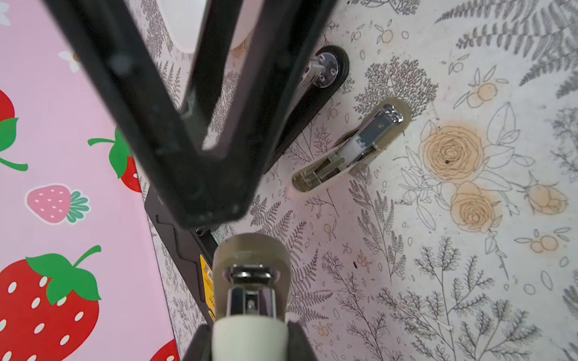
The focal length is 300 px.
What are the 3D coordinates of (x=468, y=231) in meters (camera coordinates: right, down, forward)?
(0.129, 0.034, 0.240)

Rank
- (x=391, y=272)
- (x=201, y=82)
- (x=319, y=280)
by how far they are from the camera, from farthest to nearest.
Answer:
(x=319, y=280) → (x=391, y=272) → (x=201, y=82)

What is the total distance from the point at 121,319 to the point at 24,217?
239mm

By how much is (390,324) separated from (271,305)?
236mm

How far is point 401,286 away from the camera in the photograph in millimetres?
278

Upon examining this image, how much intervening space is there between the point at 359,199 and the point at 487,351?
13.5 cm

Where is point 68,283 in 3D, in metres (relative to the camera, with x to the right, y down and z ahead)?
(-0.386, 0.167, 0.488)

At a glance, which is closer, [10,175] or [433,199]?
[433,199]

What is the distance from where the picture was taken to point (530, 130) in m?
0.210

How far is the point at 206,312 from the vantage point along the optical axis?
0.434 metres

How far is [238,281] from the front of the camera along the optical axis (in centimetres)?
9.4

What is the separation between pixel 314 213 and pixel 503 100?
0.581 feet

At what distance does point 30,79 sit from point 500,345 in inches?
29.08

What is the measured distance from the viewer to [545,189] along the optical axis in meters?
0.211

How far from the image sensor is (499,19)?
21.0 cm

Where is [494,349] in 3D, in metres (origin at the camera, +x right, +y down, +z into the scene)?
(0.146, 0.113, 0.244)

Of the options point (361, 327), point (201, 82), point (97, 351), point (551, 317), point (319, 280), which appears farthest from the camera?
point (97, 351)

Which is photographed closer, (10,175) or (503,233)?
(503,233)

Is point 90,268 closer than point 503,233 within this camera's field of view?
No

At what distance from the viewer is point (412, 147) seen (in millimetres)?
254

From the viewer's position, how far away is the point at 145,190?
0.564 metres

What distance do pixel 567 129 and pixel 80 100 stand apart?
2.277 feet

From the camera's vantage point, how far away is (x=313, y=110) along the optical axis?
29.8 centimetres
